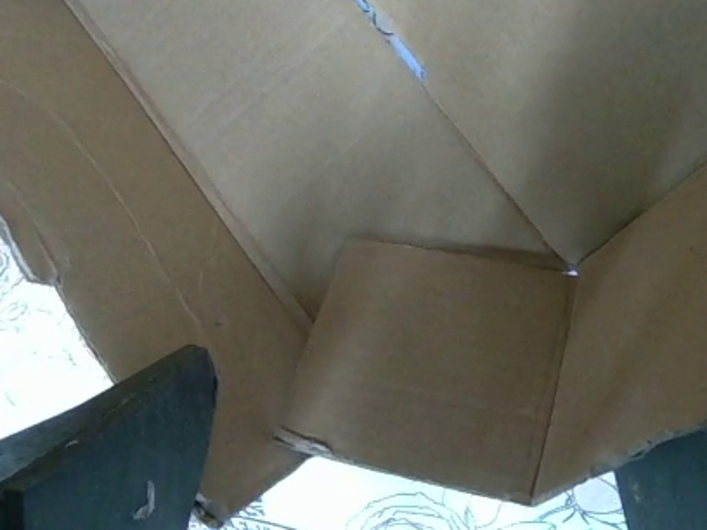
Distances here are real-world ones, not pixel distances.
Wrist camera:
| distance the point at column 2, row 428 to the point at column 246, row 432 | 0.104m. |
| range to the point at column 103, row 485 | 0.099m. |
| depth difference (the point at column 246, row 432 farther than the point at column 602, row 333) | 0.023m. |
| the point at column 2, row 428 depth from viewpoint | 0.225m. |
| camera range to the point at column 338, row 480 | 0.204m. |
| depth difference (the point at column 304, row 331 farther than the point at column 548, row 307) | 0.028m. |
